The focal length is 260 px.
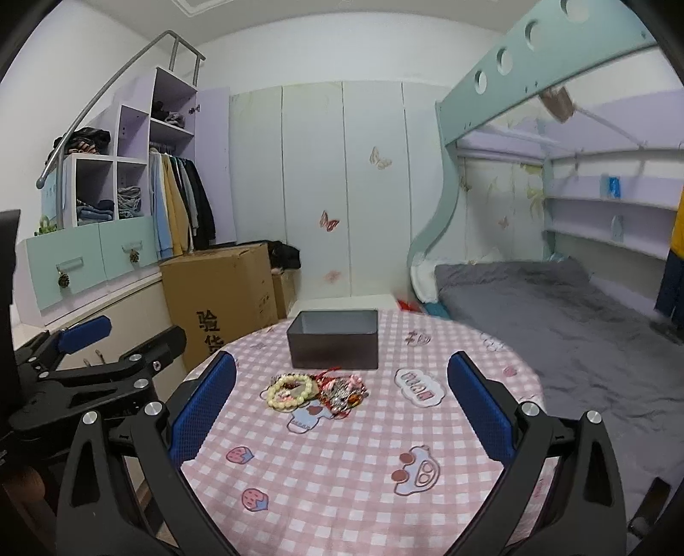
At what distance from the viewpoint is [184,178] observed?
124.3cm

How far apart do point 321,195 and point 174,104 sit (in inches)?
51.86

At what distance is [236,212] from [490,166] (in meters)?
1.73

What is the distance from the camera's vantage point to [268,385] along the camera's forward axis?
1.218 feet

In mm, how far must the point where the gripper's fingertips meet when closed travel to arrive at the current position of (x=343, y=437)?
198

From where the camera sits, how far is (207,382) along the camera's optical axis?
8.2cm

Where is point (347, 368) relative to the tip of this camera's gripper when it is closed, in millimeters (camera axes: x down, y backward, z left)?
(104, -272, -10)

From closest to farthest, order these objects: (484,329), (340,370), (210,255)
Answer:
(340,370) < (484,329) < (210,255)

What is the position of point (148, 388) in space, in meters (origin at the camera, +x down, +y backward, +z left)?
(0.045, -0.081, 0.079)

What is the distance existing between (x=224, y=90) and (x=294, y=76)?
0.49 metres

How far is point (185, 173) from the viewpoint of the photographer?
1.25m

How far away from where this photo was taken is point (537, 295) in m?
1.04

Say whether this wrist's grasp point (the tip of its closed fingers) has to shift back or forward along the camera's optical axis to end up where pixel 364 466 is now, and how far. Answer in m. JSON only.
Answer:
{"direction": "forward", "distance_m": 0.091}

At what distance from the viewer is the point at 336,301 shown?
1655 mm

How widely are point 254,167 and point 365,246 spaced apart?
878 millimetres

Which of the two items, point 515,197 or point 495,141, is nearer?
point 495,141

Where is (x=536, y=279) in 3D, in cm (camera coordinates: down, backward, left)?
(0.0, -119.5, -110.2)

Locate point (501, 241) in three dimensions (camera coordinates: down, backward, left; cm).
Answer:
(-25.9, -159.2, -112.3)

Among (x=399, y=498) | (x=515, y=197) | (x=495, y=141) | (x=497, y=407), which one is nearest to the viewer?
(x=497, y=407)

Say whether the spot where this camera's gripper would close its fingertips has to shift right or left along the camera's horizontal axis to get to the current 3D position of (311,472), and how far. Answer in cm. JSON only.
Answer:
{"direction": "left", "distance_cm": 3.1}

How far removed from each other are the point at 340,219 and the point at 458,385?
5.147 ft

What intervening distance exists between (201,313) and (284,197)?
2.947 ft

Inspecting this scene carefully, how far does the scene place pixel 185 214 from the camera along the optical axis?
3.957 feet

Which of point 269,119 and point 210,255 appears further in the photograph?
point 269,119

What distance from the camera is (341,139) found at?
4.855 feet

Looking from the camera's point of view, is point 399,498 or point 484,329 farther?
point 484,329

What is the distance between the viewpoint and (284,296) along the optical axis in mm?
1416
